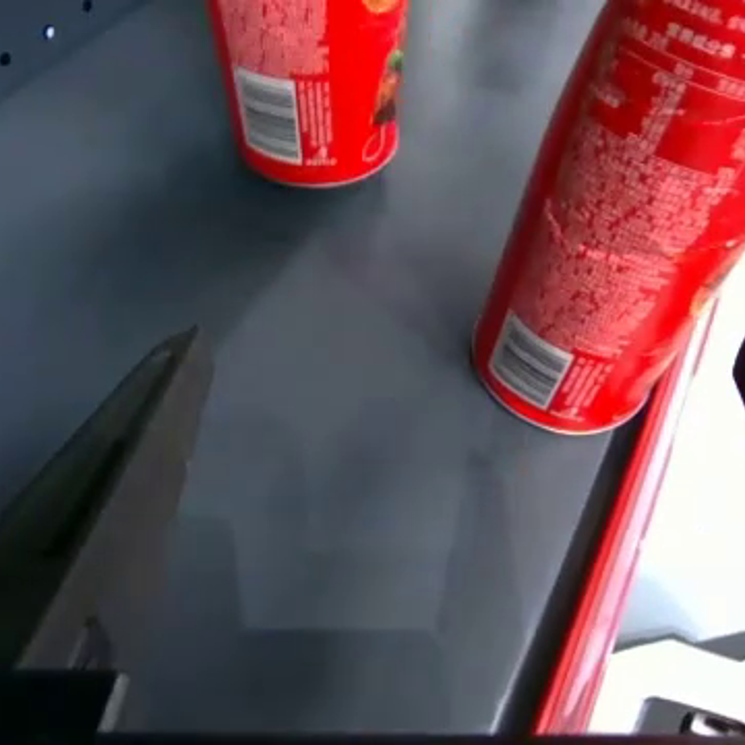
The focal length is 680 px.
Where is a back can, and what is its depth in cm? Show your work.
Location: (305, 94)
Edges: (228, 94), (398, 94)
Size in the image = 398 − 228 = 170 px
Real size ≈ 5.9 cm
Depth = focal length × real size ÷ size in the image = 680 × 5.9 ÷ 170 = 23.6 cm
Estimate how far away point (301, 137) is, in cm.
23.6
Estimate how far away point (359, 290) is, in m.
0.255
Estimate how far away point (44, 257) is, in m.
0.248
